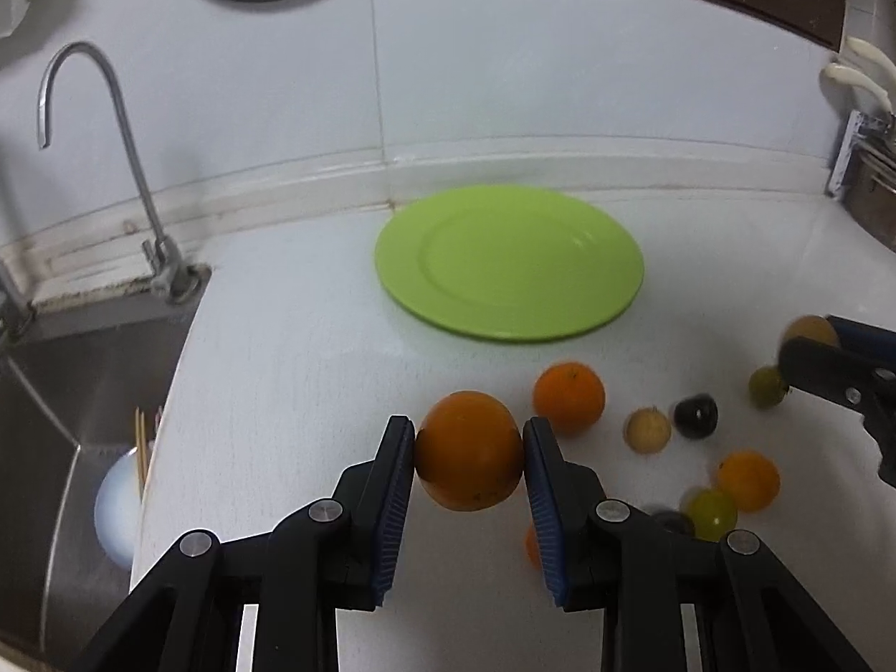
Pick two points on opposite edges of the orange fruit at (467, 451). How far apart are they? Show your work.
Real size ≈ 3.2 cm
Opposite edges: (449, 395), (486, 507)
Size in the image = √((486 − 449)² + (507 − 395)²) = 118 px
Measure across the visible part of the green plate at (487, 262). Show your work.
Real size ≈ 21.0 cm
Opposite edges: (375, 263), (642, 263)
Size in the image = 642 − 375 = 267 px
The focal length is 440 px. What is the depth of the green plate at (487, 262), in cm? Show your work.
Distance from the camera = focal length × real size ÷ size in the image = 440 × 21.0 ÷ 267 = 34.6 cm
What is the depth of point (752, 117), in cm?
45.9
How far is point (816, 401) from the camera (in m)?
0.244
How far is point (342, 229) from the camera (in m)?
0.411
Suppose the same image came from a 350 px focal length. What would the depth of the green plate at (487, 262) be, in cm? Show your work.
Distance from the camera = focal length × real size ÷ size in the image = 350 × 21.0 ÷ 267 = 27.5 cm
